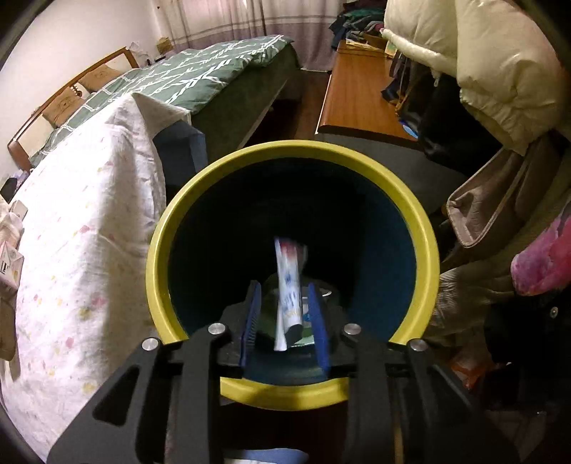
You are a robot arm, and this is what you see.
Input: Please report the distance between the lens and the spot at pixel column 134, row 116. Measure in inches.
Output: 9.5 in or so.
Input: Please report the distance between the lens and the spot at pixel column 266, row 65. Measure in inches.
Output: 40.4 in or so.
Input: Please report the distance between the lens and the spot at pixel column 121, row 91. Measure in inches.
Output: 47.0 in or so.
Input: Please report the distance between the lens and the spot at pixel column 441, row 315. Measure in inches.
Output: 11.2 in or so.
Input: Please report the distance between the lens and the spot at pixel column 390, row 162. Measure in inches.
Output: 18.3 in or so.
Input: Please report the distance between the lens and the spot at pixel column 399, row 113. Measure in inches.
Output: 16.8 in or so.
